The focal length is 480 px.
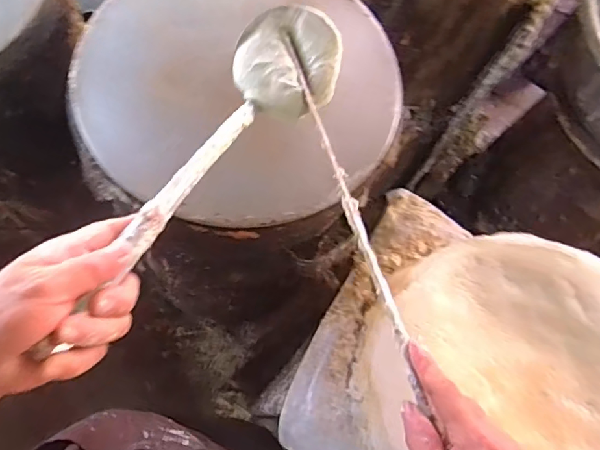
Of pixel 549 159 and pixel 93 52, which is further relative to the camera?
pixel 549 159

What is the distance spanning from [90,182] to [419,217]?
1.635 feet

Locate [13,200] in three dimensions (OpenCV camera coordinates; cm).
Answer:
(-49.0, -4.2, 76.7)

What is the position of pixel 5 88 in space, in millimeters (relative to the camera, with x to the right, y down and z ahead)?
(-375, -174, 567)

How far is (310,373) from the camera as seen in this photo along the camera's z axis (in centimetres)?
67.2

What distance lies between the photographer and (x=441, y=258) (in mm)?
632

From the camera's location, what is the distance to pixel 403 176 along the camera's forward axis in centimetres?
127.2

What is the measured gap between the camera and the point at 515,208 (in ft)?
4.459

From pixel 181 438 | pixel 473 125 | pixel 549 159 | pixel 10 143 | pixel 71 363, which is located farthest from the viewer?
pixel 473 125

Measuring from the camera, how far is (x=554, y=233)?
1.299 metres

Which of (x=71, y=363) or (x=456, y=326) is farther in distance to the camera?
(x=456, y=326)

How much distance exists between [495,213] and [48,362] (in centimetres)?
134.4

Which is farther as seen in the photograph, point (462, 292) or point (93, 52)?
point (462, 292)

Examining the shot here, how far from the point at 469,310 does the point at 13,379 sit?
1.639 feet

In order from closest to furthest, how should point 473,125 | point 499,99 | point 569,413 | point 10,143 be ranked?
point 569,413, point 10,143, point 473,125, point 499,99

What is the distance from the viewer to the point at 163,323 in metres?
1.268

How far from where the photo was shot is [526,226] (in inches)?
53.10

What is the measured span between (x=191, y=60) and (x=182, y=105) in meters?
0.063

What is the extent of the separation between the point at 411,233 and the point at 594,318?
248 millimetres

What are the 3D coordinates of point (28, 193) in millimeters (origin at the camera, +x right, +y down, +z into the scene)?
(-450, -52, 747)

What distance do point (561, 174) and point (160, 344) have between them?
41.82 inches

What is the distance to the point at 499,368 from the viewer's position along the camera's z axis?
586 mm

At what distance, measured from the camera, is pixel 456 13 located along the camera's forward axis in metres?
0.914
